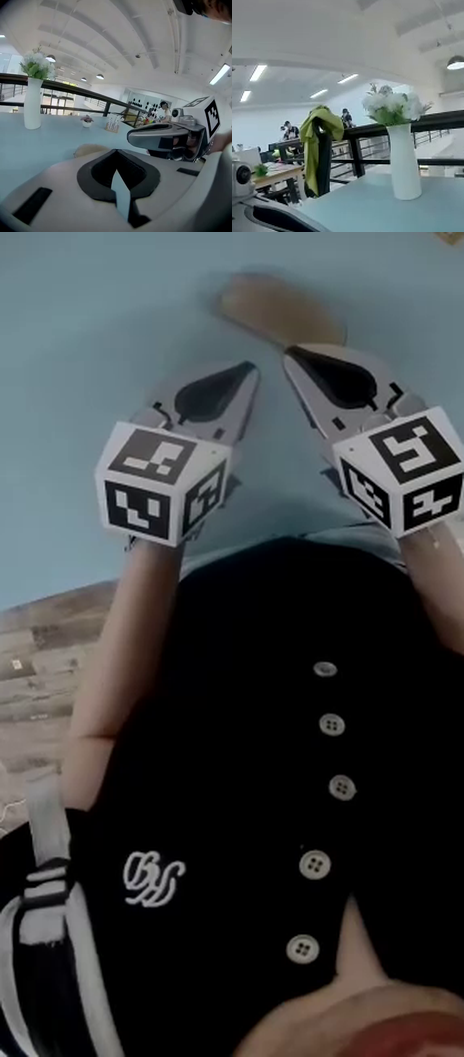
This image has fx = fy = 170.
does the spot at pixel (284, 95) exceed 4 meters in distance from the camera
Reply YES or NO.
Answer: YES
what is distance of the spot at pixel (262, 212) to the camera
In metres, please. Number only.
Answer: 0.14
Determine the additional camera distance of the spot at pixel (460, 199) over the spot at pixel (273, 207). In metres, please. Number only.
Answer: 0.21
distance from camera to the spot at pixel (334, 43)? In metres, please. Number only.
Answer: 3.39
How far away does the spot at pixel (427, 51) sit from the point where this was shot? In metres, please. Number only.
Answer: 4.91
Estimate the true distance between the spot at pixel (334, 43) and the spot at pixel (284, 95). In metres, please. Number only.
Answer: 3.36
